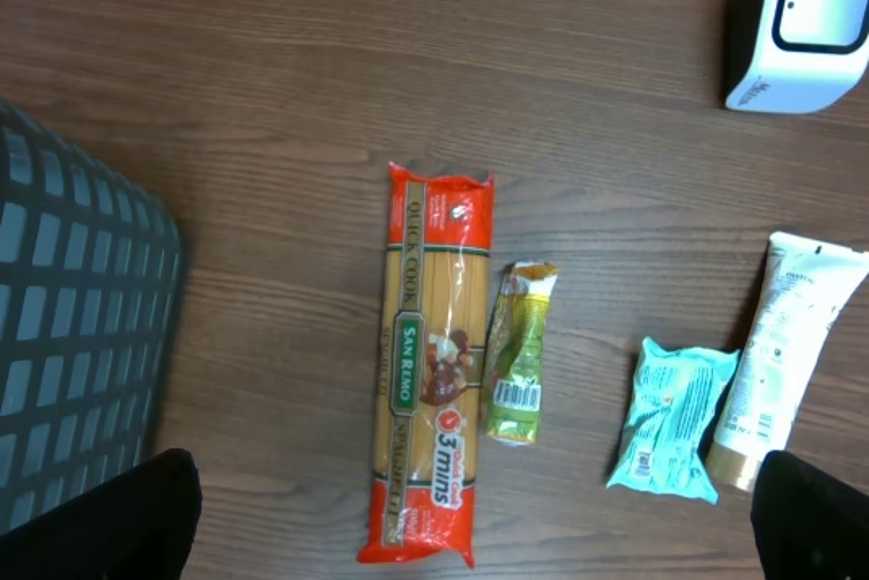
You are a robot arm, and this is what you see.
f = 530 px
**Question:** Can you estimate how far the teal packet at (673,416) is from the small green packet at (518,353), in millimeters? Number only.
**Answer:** 142

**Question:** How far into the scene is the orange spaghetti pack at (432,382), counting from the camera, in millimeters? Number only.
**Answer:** 402

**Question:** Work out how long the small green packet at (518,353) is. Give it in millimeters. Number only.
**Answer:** 138

